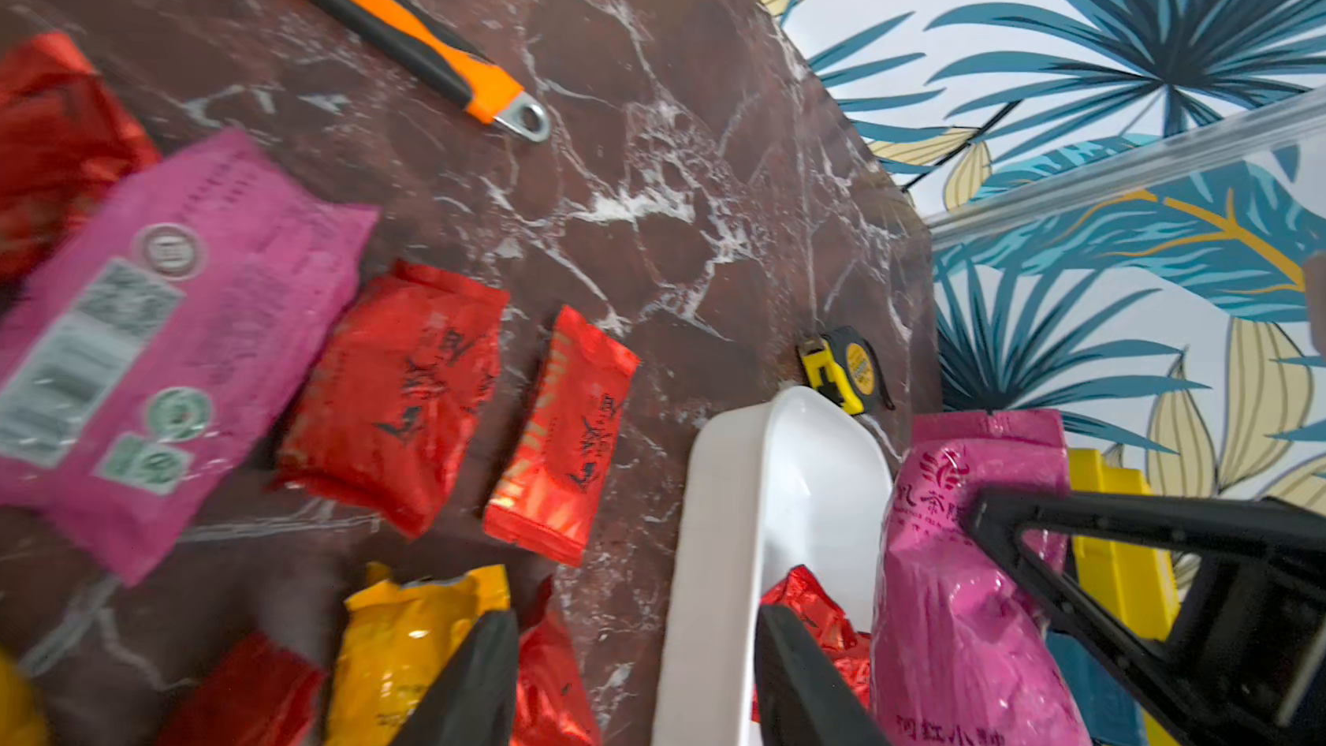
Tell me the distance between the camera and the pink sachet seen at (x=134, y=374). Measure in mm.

139

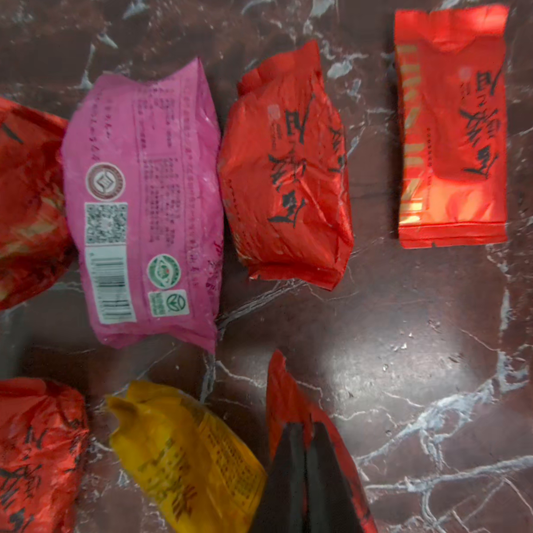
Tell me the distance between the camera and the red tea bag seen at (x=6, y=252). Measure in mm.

120

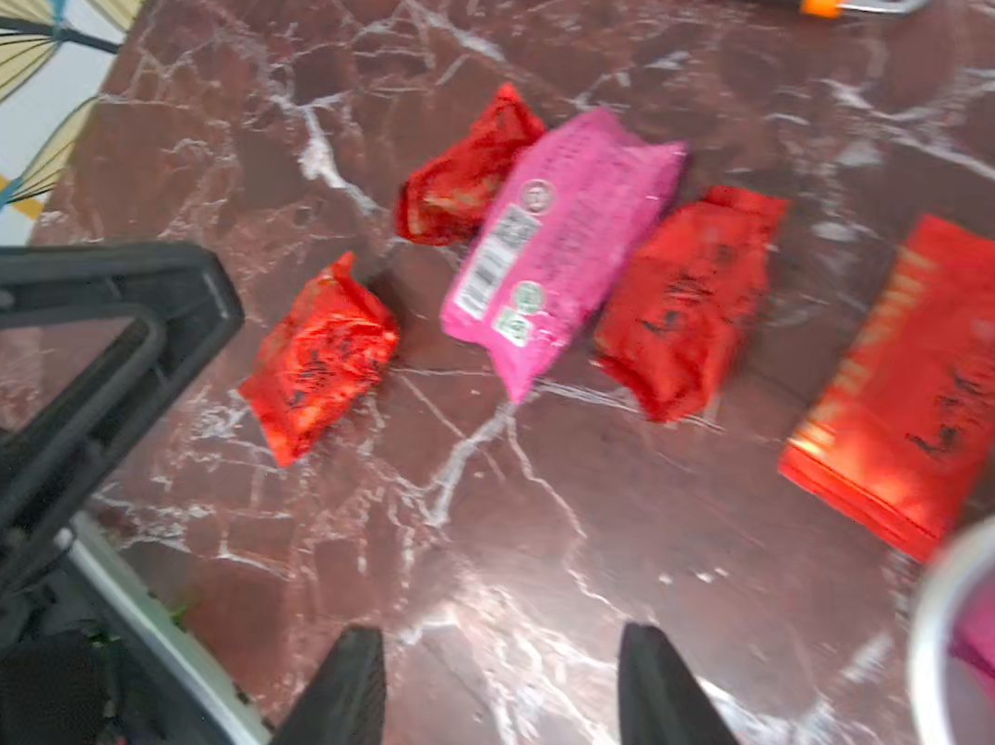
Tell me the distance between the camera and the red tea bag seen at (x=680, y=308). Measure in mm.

238

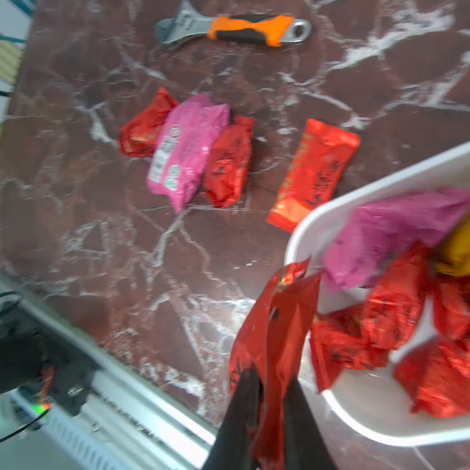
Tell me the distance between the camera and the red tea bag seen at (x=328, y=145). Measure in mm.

262

